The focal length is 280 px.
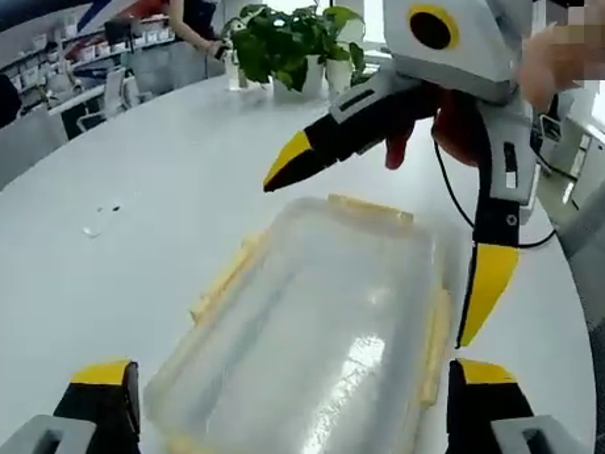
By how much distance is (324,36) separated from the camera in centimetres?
57.1

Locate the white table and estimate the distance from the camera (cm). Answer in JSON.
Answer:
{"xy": [91, 298], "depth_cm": 20.6}

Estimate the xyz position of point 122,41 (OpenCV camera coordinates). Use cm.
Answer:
(-249.6, -259.8, 261.5)

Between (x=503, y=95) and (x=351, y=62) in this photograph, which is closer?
(x=503, y=95)

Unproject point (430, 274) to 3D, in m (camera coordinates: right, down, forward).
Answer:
(0.118, 0.043, 0.234)

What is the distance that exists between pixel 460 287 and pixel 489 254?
14.1cm

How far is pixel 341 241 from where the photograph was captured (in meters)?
0.268

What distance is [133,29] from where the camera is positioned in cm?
262.8

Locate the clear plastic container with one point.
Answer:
(314, 344)

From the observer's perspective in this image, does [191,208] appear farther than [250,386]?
Yes

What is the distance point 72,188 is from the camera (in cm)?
37.8

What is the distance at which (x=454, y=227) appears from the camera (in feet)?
0.940

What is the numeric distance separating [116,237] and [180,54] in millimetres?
1326

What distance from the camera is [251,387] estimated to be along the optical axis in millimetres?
159

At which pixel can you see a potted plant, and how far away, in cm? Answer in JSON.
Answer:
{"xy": [288, 41], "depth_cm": 54.5}

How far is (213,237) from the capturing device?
10.78 inches

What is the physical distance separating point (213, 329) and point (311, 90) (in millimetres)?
668

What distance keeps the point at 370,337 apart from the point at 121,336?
0.649ft

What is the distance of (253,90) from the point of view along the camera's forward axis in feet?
2.745

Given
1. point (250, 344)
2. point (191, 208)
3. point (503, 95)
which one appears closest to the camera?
point (503, 95)
